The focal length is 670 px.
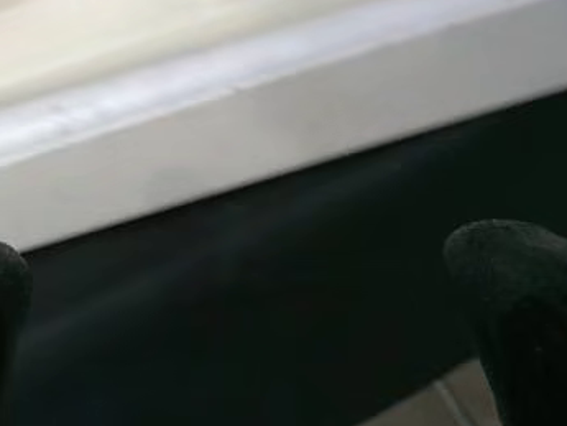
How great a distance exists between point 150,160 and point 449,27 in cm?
8.9

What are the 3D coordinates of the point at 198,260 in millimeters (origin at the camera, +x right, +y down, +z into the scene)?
(-24, 13, 185)

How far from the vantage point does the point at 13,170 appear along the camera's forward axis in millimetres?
175

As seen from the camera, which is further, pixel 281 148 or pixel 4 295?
pixel 281 148

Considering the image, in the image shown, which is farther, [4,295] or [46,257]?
[46,257]

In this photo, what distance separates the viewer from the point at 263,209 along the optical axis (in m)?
0.194

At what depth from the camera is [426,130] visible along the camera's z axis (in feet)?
0.664

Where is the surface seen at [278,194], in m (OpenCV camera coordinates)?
(-0.002, -0.005, 0.196)

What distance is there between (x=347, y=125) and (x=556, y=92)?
0.062 metres

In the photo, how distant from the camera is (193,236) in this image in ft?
0.626

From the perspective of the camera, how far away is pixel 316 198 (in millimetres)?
194

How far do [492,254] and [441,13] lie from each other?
11.4 cm

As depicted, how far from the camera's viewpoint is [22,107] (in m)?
0.181

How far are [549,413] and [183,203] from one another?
13.3 centimetres

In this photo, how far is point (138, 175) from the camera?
0.187 meters

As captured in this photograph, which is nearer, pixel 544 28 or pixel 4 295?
pixel 4 295

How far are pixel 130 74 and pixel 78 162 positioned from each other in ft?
0.096

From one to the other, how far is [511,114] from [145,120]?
0.349 ft

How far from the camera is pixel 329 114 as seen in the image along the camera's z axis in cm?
19.2

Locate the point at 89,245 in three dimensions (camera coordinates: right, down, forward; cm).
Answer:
(-5.7, 1.0, 19.1)

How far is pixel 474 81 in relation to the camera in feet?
0.643
